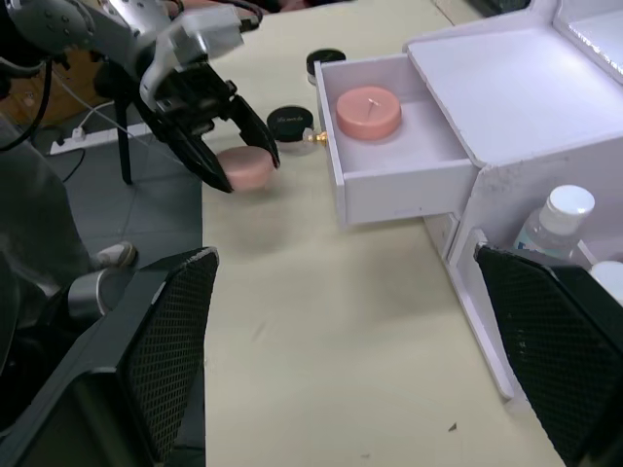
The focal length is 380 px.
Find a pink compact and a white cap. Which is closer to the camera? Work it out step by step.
Pink compact: at (368, 109), depth ≈ 31.0 cm
White cap: at (569, 204), depth ≈ 20.6 cm
Comparison: 20.6 < 31.0
Answer: white cap
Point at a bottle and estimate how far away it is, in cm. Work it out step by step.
Pixel: (550, 229)
Opposite edges: (535, 211), (578, 232)
Size in the image = √((578 - 535)² + (232 - 211)²) = 48 px
True size ≈ 2.6 cm
Depth = focal length × true size / size in the image = 380 × 2.6 / 48 = 20.6 cm
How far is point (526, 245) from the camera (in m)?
0.241
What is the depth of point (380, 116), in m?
0.304
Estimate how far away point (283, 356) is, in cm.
28.1
